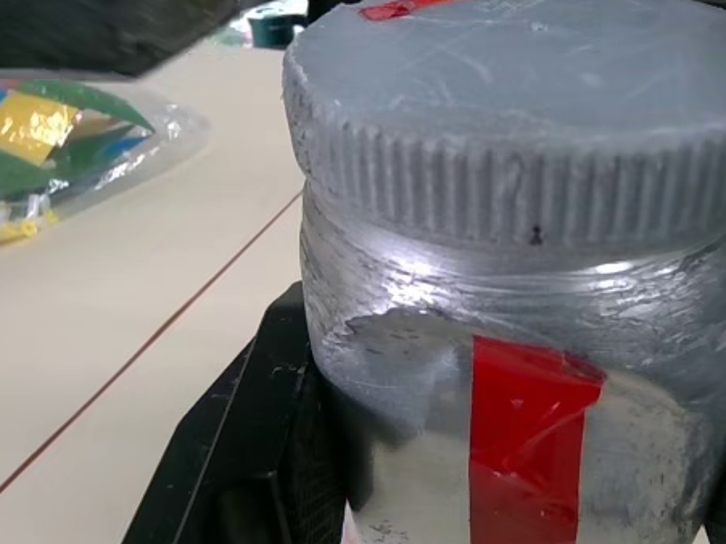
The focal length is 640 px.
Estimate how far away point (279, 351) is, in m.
0.070
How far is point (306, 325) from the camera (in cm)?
7.3
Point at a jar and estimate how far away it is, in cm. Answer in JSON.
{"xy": [565, 306], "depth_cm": 5.4}
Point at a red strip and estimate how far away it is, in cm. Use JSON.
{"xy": [533, 395], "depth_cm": 5.7}
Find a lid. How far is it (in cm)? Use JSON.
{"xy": [457, 65], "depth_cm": 5.9}
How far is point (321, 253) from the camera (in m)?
0.062
